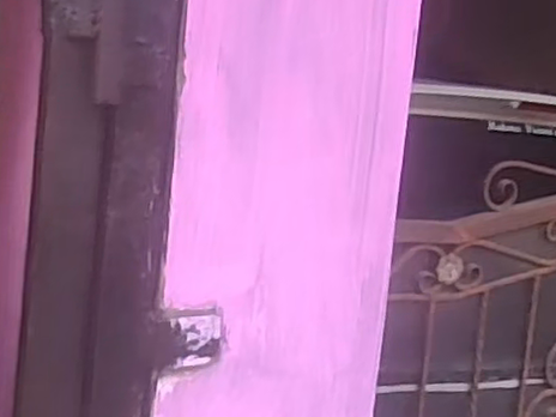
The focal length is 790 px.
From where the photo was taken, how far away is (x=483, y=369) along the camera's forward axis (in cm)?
158.5

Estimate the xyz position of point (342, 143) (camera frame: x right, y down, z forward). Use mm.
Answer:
(43, -44, 523)

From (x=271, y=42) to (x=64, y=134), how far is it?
137 millimetres

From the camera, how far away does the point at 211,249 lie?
49.6 centimetres

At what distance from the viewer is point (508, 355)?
5.299 feet

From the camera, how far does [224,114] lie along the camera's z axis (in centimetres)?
48.2

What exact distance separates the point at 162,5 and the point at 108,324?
0.643 ft

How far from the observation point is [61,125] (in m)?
0.458

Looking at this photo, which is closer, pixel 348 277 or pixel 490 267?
pixel 348 277

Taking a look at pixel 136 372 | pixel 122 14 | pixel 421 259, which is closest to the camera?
pixel 122 14

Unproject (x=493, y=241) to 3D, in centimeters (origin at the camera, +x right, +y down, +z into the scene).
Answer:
(41.8, 6.3, 152.7)

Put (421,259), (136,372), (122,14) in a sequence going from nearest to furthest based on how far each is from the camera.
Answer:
(122,14)
(136,372)
(421,259)

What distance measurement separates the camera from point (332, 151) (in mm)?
521

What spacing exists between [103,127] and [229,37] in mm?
93

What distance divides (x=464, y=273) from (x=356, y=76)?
3.485ft

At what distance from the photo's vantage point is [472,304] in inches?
60.51

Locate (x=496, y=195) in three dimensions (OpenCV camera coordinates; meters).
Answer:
(0.427, -0.025, 1.526)

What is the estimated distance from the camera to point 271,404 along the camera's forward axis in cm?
53.6

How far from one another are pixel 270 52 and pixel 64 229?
16.4 centimetres

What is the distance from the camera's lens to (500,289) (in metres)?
1.563

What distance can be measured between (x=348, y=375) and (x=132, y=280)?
171 mm

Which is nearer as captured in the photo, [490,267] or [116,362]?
[116,362]
